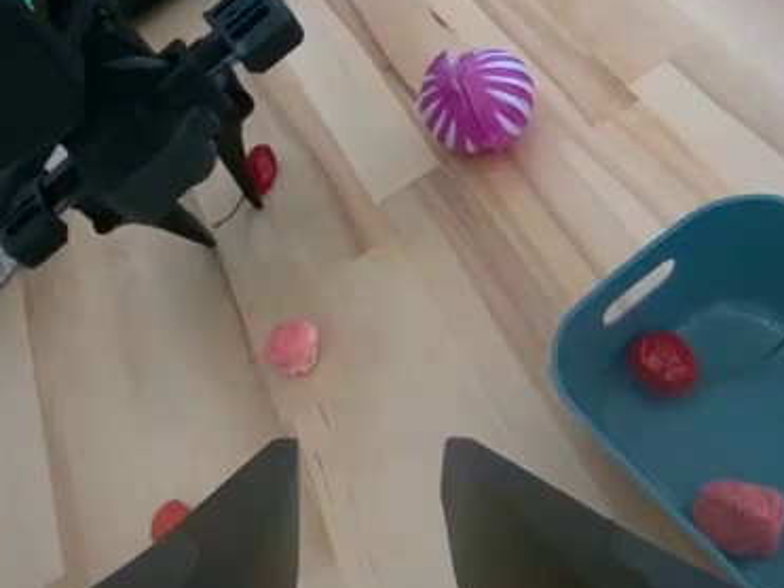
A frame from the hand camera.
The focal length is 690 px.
How far left or right of the fingertips is the teal tupperware located at (768, 415)? I need it in mm. No need to be exact.
Answer:
Just about 159mm to the right.
how far till the fingertips are even with the teal tupperware located at (768, 415)
I need it in mm. No need to be exact.
Answer:
About 133mm along the axis.
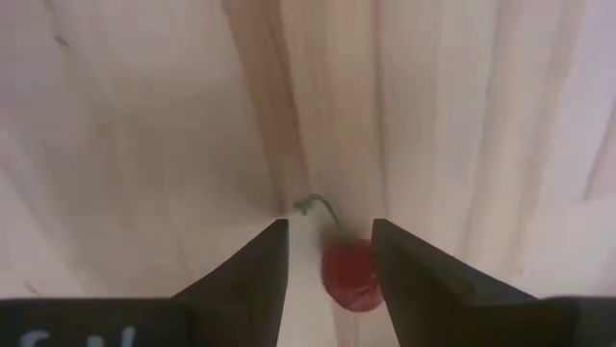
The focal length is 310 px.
How far left or right of the fingertips is the small red cherry located at (349, 275)? I need it in mm. No need to be exact.
Answer:
Just about 5mm to the right.
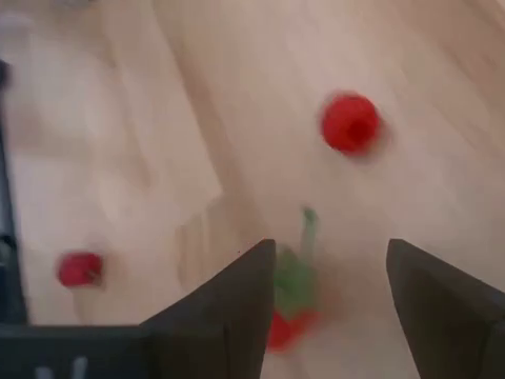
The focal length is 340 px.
How far left or right of the fingertips is the strawberry located at (285, 315)? I need it in mm. No need to be exact.
Answer:
Just about 19mm to the left.
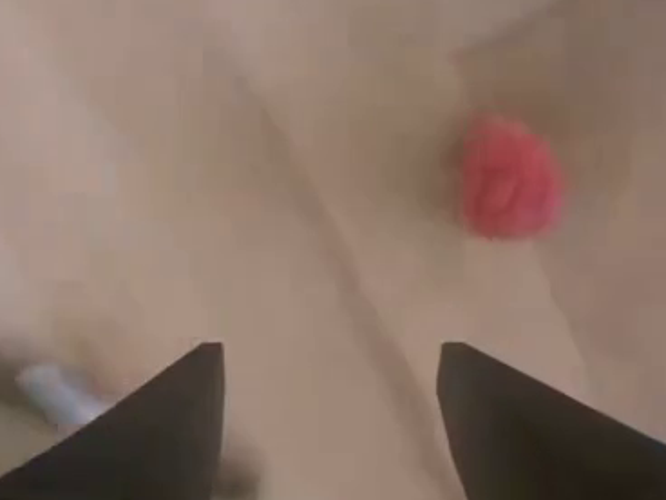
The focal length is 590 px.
How far left or right of the fingertips is the pink berry located at (509, 176)? I need it in mm. No need to be exact.
Answer:
Just about 45mm to the right.
